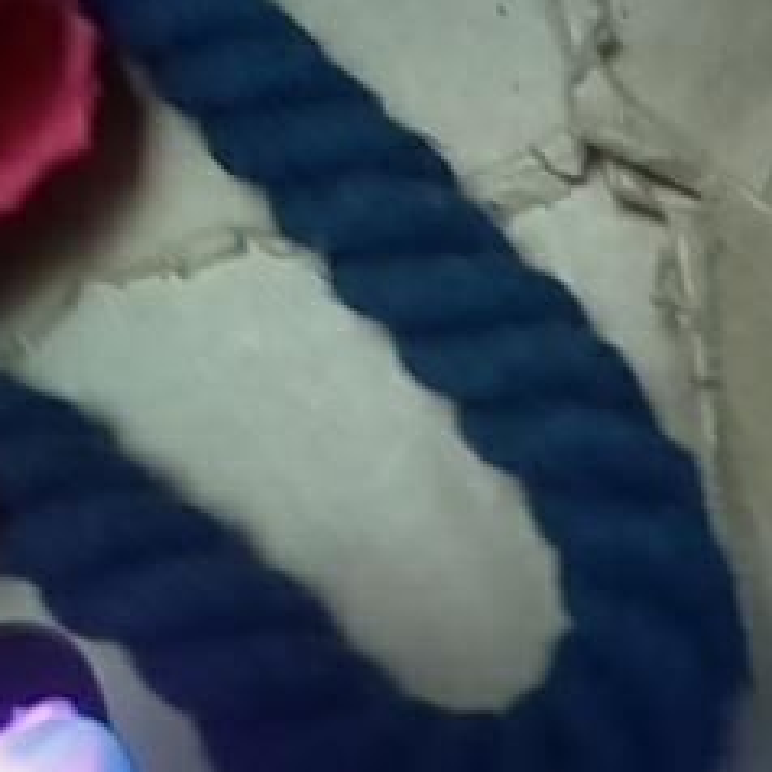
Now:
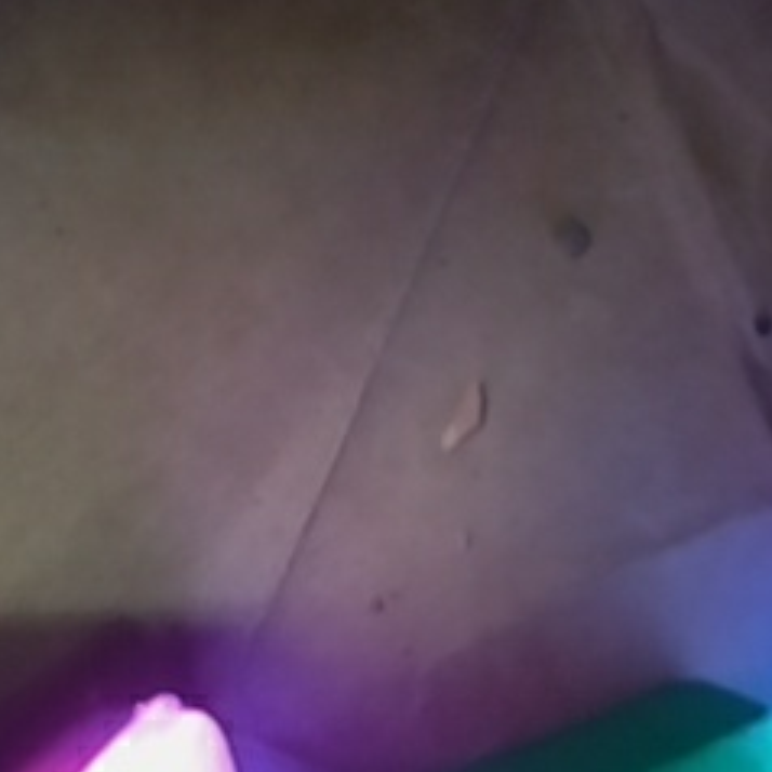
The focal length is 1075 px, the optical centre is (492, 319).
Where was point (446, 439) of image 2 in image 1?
out of view
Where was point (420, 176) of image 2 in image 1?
out of view
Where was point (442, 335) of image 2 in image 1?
out of view
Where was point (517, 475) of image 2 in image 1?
out of view
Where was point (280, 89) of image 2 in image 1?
out of view
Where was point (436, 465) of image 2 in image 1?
out of view
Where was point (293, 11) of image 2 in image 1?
out of view
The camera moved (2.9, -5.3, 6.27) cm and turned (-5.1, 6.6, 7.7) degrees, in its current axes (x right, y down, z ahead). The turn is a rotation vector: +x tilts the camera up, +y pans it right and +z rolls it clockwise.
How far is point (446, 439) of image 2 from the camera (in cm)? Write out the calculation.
Match in image 1: out of view, so can't triangulate
Estimated depth ≈ 6.3 cm
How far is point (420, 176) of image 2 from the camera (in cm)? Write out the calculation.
Match in image 1: out of view, so can't triangulate
Estimated depth ≈ 6.4 cm
